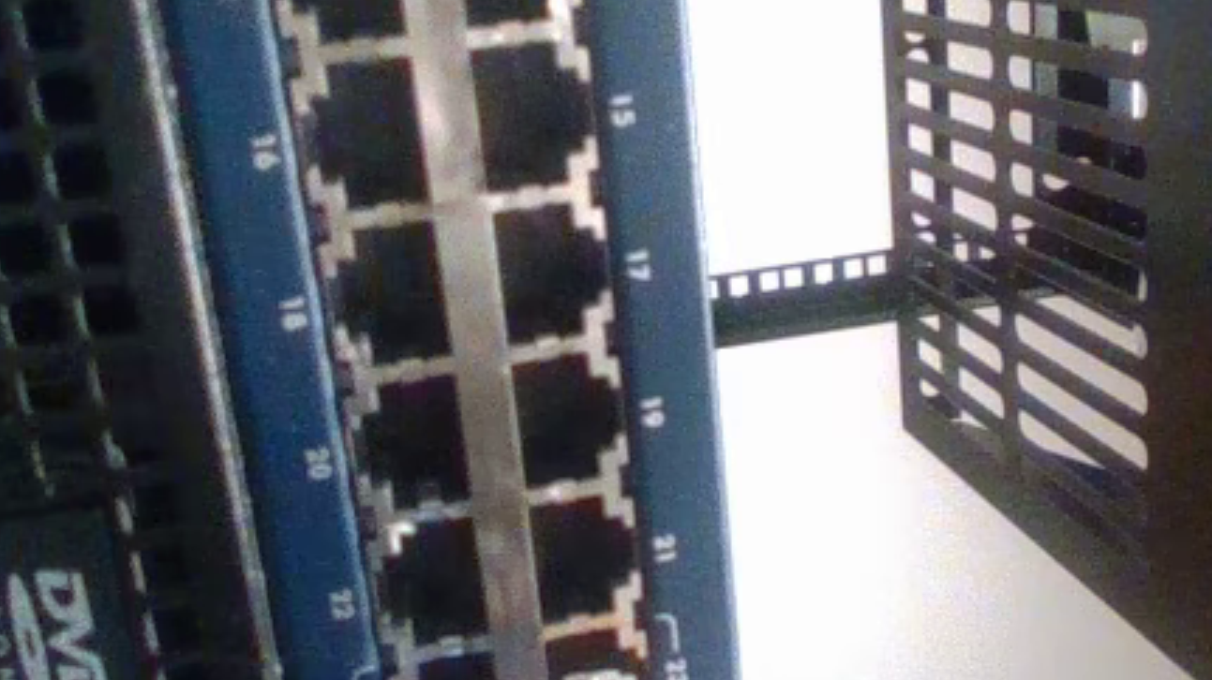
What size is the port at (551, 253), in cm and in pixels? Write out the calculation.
Physical size ~ 1.2 cm
Edge pixels: (547, 210), (561, 335)
Apparent size = sqrt((561 - 547)**2 + (335 - 210)**2) = 126 px
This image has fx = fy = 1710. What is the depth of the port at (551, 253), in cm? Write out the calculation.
Depth = focal length * physical size / apparent size = 1710 * 1.2 / 126 = 16.3 cm
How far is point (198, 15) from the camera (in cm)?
14.0
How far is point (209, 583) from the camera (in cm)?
14.5
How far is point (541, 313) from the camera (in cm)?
15.6
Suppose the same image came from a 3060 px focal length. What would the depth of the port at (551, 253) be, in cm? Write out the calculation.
Depth = focal length * physical size / apparent size = 3060 * 1.2 / 126 = 29.1 cm
